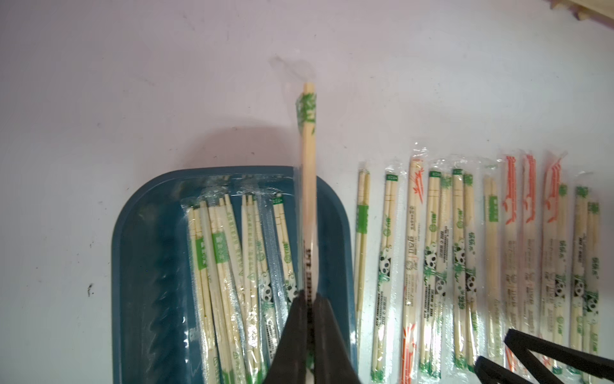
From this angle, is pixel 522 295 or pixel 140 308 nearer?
pixel 140 308

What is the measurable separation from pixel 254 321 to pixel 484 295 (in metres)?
0.24

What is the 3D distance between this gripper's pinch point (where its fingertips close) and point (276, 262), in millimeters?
122

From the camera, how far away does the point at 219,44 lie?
214mm

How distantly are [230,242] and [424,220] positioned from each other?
0.664ft

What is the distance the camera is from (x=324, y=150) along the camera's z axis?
0.22m

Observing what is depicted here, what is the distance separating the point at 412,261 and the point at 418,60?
203mm

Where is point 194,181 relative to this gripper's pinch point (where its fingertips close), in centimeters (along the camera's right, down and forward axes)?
(-8.8, -5.6, 7.3)

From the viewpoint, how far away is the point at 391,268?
222 millimetres

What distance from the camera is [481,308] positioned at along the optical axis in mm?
230

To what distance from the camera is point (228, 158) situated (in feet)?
0.70

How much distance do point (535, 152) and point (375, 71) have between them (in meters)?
0.20

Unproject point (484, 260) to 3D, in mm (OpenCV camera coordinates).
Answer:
(193, 73, 233)

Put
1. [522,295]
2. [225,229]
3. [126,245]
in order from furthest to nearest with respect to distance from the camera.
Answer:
[522,295]
[225,229]
[126,245]

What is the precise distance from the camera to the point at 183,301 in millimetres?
204

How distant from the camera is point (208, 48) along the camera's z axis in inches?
8.38

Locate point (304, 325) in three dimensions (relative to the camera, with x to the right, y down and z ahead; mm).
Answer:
(-1, 46, 77)

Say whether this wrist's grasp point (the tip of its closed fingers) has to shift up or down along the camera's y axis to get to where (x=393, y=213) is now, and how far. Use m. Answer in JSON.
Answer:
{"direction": "up", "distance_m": 0.027}

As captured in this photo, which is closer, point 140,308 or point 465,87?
point 140,308

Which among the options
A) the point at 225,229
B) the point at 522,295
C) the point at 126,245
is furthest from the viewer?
the point at 522,295

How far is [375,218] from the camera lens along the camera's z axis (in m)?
0.22

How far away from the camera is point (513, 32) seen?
0.25m

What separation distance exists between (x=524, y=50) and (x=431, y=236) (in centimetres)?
23.2

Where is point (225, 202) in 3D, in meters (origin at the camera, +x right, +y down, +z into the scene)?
(-0.079, 0.012, 0.209)

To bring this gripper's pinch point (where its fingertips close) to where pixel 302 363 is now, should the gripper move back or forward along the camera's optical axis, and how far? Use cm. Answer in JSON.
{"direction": "back", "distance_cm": 3.2}

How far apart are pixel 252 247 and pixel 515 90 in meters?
0.33
